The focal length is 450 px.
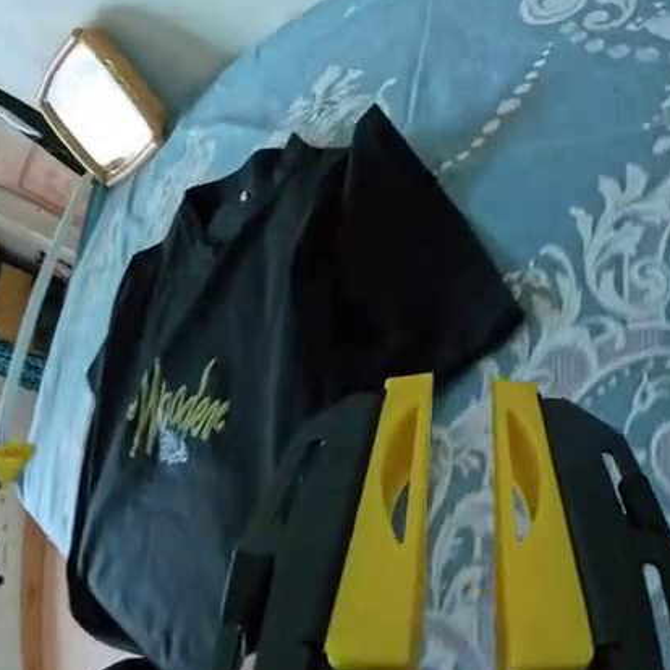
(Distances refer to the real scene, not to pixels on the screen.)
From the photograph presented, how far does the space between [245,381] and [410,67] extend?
1.045 feet

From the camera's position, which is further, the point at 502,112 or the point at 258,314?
the point at 258,314

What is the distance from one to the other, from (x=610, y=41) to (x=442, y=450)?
300mm

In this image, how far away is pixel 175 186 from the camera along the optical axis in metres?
0.736

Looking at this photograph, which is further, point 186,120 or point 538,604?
point 186,120

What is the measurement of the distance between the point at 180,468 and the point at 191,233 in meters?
0.294

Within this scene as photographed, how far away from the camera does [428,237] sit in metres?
0.259

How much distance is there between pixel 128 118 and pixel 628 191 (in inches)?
40.34

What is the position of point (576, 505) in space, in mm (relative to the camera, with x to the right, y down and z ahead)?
(42, 31, 69)

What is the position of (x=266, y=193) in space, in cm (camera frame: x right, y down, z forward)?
(-7.4, -14.3, 46.2)

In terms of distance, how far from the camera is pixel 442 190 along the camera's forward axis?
272 mm

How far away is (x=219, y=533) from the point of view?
327mm

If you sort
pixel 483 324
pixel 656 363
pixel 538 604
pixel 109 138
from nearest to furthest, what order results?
1. pixel 538 604
2. pixel 656 363
3. pixel 483 324
4. pixel 109 138

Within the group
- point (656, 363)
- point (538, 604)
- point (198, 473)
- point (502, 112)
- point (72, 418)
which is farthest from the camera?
point (72, 418)

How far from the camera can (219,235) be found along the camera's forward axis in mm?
509

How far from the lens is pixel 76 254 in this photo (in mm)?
1141

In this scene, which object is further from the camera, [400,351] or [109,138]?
[109,138]

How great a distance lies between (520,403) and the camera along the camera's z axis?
97 mm

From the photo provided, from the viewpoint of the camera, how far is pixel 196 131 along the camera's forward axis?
777 mm

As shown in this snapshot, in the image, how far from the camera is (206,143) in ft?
2.308

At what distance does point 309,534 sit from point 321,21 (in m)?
0.731

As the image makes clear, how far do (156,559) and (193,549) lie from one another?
2.82 inches

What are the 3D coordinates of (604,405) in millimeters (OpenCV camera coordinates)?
(115, 29, 170)
